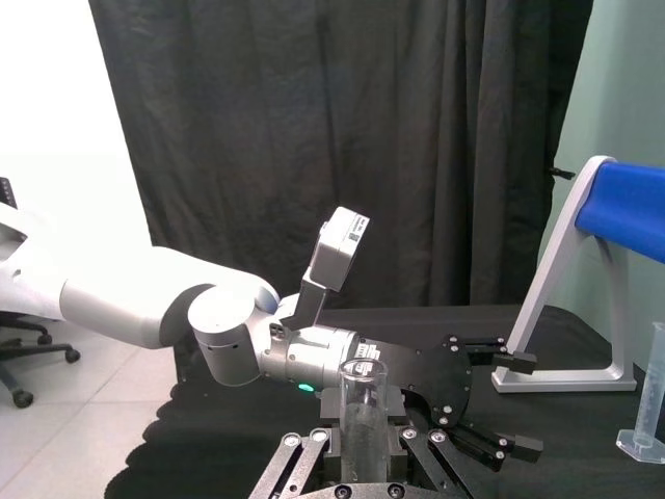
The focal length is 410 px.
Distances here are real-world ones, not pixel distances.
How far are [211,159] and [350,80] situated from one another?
483mm

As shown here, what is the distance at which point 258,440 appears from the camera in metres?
0.43

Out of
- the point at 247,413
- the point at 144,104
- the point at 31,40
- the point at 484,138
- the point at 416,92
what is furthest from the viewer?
the point at 31,40

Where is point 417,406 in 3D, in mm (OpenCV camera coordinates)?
(63, 118, 320)

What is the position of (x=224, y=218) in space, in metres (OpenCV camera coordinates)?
(-0.355, -0.118, 1.301)

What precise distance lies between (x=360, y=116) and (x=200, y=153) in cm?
50.7

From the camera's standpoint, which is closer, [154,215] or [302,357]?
[302,357]

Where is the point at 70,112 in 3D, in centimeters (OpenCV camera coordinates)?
(-125.7, -67.6, 191.1)

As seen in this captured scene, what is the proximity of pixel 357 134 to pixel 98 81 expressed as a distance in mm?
1409

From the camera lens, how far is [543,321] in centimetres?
65.3

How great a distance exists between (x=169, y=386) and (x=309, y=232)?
3.191 feet

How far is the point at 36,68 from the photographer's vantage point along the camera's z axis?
73.60 inches

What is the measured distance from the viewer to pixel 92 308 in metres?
0.39

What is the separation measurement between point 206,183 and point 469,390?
113.9 centimetres

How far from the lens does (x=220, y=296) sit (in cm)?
37.2

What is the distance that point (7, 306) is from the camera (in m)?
0.41

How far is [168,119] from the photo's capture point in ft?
4.08

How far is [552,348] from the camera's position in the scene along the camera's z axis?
0.58 m

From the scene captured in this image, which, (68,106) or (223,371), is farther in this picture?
(68,106)

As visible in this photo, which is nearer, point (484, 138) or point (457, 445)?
point (457, 445)

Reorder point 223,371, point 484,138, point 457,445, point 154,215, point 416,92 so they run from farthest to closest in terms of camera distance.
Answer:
point 154,215 > point 416,92 > point 484,138 > point 223,371 > point 457,445

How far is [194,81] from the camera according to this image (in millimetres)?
1186

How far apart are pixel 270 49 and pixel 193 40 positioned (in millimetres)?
235
